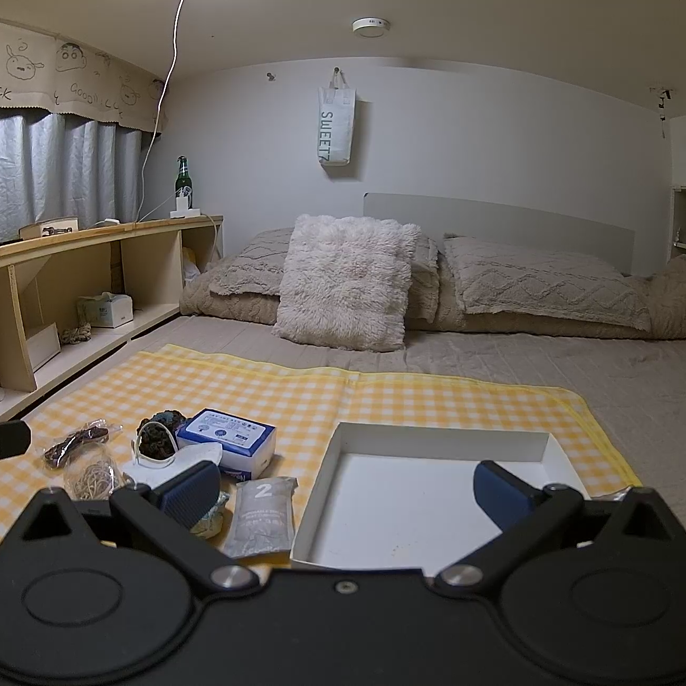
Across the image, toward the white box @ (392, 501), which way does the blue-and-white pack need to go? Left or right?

Right

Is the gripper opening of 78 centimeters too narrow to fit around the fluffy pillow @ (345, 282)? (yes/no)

No

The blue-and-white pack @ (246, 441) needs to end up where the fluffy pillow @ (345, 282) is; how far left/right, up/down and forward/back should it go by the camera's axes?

12.5 centimeters to the right, 31.4 centimeters up, 49.0 centimeters forward

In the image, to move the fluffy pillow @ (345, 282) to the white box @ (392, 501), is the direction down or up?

Down

